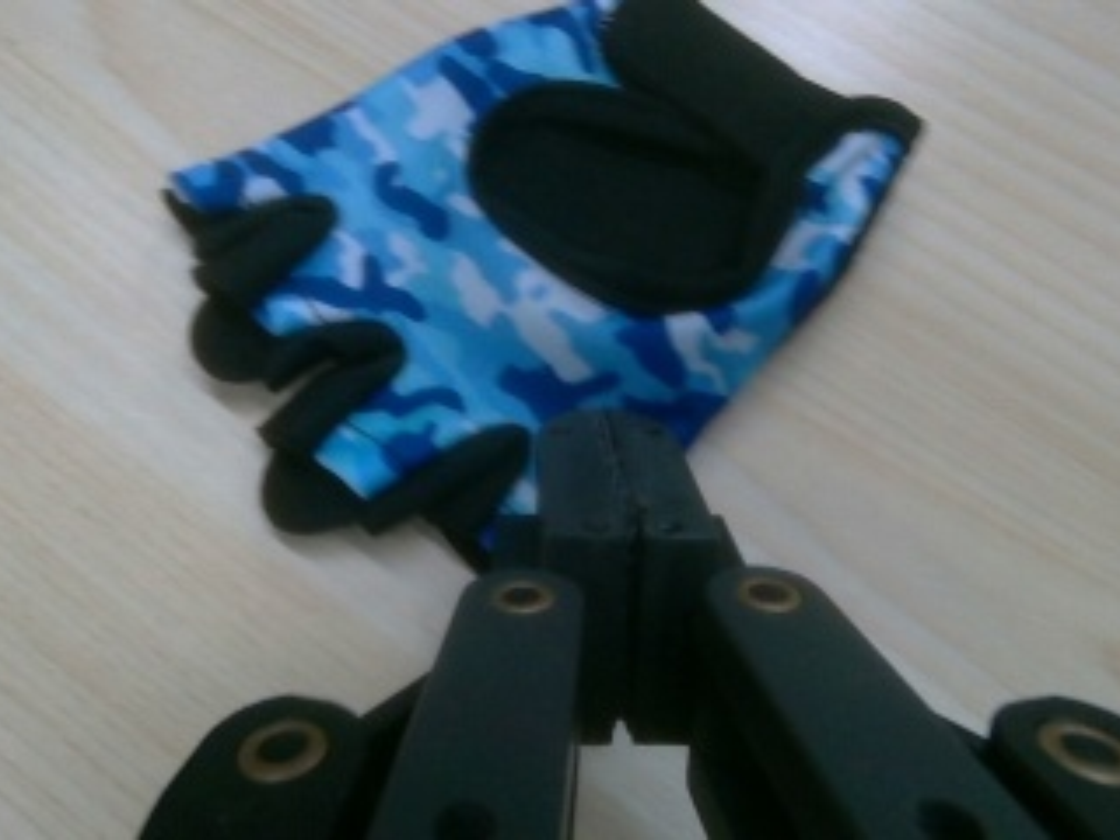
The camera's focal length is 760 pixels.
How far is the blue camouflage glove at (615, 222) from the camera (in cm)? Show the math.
Actual span ~ 11.8 cm
Edge pixels: (271, 388), (874, 98)
Span in pixels = sqrt((874 - 271)**2 + (388 - 98)**2) = 669 px
Depth = focal length * actual span / span in pixels = 760 * 11.8 / 669 = 13.4 cm
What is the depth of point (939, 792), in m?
0.048
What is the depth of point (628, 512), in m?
0.081
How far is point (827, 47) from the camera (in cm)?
16.6
